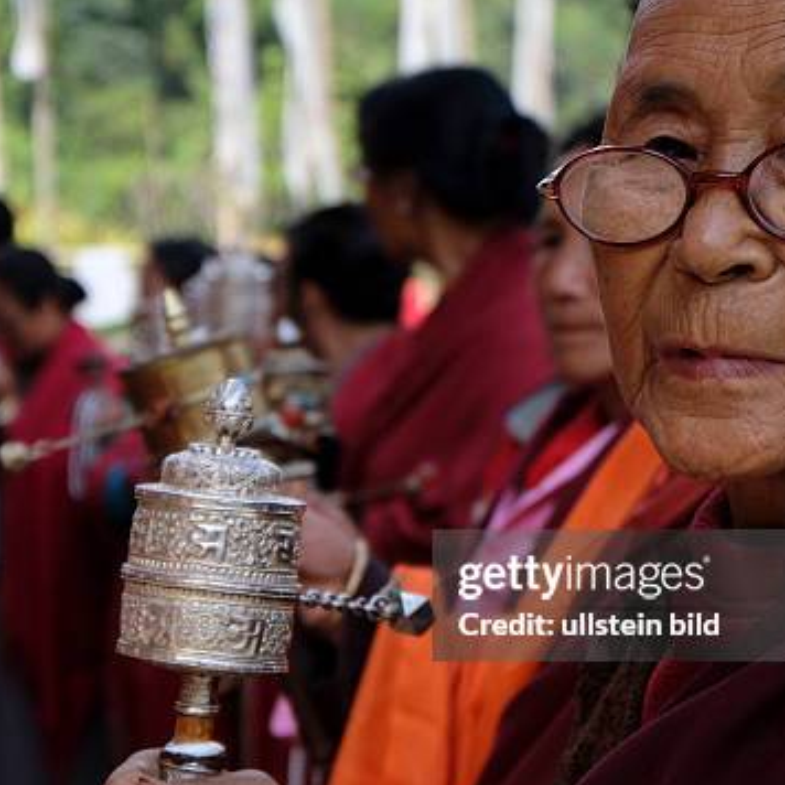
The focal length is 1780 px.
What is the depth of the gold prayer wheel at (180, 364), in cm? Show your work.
Opposite edges: (233, 335), (155, 459)
Real size ≈ 17.9 cm
Size in pixels = √((233 - 155)² + (459 - 335)²) = 146 px
Distance from the camera = focal length · real size / size in pixels = 1780 · 17.9 / 146 = 218.2 cm
